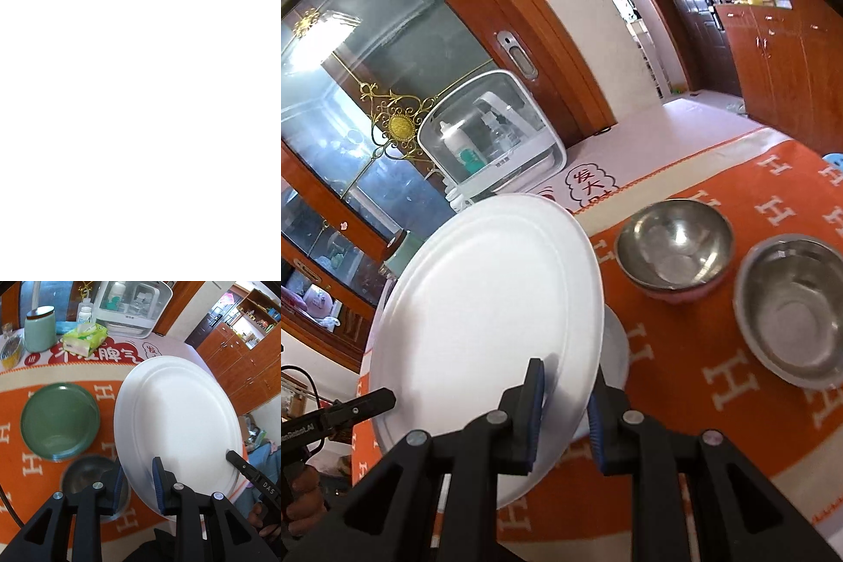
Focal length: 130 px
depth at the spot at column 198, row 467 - 15.8cm
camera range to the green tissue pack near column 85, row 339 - 33.5cm
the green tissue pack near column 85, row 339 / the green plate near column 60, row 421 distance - 26.9cm
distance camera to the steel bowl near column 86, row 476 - 20.8cm
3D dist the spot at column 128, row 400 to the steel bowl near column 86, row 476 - 16.2cm
